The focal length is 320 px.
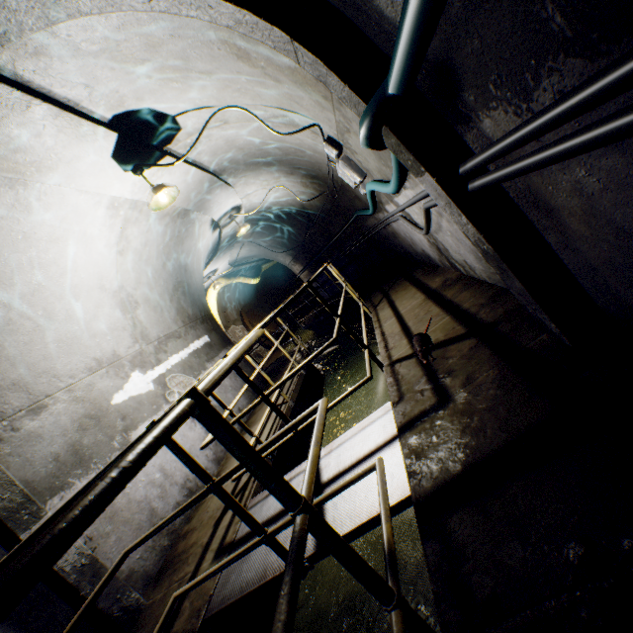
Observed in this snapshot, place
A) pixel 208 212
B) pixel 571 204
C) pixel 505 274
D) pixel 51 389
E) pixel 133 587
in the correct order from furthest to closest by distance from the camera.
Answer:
pixel 208 212 → pixel 51 389 → pixel 133 587 → pixel 505 274 → pixel 571 204

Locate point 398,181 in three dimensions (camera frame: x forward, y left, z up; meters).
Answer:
(2.58, -0.67, 1.10)

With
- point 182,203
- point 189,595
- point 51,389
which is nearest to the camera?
point 189,595

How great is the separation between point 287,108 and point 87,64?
182 centimetres

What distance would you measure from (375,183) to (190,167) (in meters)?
3.01

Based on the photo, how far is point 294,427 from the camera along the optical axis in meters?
1.73

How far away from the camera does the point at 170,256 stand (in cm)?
636

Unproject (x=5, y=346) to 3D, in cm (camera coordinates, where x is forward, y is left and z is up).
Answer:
(336, 330, -32)

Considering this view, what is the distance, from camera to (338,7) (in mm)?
1488

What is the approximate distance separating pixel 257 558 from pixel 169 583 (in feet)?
4.58

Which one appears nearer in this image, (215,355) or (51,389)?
(51,389)

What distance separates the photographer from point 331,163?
5.18 meters

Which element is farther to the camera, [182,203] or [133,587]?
[182,203]

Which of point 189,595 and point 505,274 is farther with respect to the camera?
point 189,595

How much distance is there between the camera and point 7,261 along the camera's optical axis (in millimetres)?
3330

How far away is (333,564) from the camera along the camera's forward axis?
3.13 meters

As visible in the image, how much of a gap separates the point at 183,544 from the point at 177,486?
868mm

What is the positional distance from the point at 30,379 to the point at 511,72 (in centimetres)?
479

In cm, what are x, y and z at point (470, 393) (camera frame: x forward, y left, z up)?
(207, -101, -50)

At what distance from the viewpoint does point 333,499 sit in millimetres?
2238

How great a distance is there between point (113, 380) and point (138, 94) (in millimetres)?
3547

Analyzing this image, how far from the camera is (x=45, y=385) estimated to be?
364 centimetres

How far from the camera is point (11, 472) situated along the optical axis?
3.01 m
